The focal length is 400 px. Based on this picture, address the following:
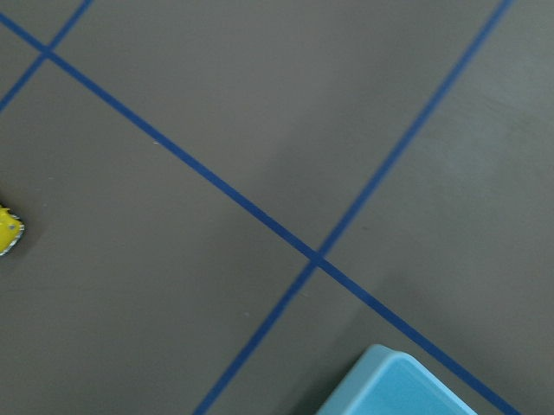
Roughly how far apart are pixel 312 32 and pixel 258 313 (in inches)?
12.75

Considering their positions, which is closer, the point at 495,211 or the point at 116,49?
the point at 495,211

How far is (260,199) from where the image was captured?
43.8 cm

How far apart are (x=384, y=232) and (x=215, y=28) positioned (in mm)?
307

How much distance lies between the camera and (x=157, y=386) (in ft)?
1.351

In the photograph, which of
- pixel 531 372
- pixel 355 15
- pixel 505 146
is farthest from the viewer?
pixel 355 15

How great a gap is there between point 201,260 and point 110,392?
0.163 m

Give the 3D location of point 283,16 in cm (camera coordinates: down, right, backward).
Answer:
(-22.3, 0.7, -46.9)

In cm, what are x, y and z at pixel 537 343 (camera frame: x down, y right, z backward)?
(14.0, 26.4, -40.3)

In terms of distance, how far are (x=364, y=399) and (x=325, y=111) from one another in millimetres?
307

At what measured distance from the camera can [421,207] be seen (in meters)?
0.429

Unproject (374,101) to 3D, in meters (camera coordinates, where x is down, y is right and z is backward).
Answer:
(-0.118, 0.109, -0.449)

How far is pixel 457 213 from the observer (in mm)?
427

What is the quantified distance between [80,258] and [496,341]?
0.447 metres

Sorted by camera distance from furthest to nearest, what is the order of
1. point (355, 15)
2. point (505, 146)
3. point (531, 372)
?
point (355, 15) > point (505, 146) > point (531, 372)

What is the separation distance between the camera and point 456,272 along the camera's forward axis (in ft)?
1.370

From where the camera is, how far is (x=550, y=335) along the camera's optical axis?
40.4 centimetres

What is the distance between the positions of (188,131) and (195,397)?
285mm

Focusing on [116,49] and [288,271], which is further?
[116,49]

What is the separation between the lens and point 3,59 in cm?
48.0

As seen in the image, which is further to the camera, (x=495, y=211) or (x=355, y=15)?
(x=355, y=15)

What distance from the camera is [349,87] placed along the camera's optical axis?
453 millimetres

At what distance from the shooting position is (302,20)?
0.467m
